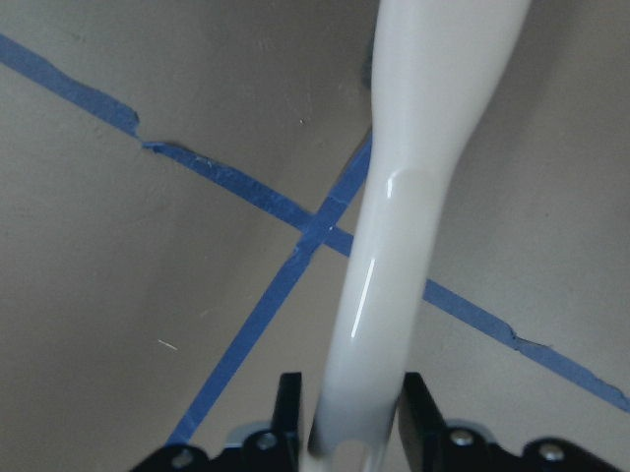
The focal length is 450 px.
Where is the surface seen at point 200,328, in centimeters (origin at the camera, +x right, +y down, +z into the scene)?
(-5.7, 4.5, 21.5)

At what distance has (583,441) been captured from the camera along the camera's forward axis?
24.1 centimetres

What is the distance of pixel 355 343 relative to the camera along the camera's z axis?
13.3 cm

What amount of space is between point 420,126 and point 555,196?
9.7 centimetres

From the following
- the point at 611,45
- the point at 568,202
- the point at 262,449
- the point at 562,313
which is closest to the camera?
the point at 262,449

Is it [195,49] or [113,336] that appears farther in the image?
[113,336]

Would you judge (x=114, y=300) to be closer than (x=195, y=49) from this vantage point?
No

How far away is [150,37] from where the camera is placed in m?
0.167

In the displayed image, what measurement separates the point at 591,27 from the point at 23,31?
208 mm

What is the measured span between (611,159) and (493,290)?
7.2cm

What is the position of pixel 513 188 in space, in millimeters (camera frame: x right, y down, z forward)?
(79, -18, 188)

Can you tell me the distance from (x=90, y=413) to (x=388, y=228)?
0.655 feet

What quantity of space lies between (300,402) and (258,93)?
11.2 cm

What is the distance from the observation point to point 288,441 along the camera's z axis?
0.114 m

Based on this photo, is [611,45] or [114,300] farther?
[114,300]

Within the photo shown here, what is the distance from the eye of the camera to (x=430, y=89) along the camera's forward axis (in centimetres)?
12.1

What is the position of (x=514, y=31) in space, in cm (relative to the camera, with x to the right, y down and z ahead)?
(5.2, -5.4, 12.1)

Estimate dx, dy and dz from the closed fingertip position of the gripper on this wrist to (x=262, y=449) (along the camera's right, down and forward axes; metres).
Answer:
(-0.025, -0.008, -0.051)

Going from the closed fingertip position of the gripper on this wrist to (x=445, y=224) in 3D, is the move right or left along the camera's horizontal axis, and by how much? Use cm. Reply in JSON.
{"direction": "right", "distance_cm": 4.2}

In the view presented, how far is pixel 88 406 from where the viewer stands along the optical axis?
0.768ft

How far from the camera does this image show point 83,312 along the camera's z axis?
0.696 ft

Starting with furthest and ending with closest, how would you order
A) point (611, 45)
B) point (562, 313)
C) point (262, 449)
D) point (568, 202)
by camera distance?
1. point (562, 313)
2. point (568, 202)
3. point (611, 45)
4. point (262, 449)

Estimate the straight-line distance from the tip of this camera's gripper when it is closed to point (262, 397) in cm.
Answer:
8.6

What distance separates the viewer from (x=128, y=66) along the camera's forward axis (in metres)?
0.171

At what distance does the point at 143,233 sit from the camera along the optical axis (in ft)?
0.645

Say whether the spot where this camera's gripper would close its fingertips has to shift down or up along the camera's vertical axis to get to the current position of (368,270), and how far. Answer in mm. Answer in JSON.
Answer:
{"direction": "up", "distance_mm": 49}
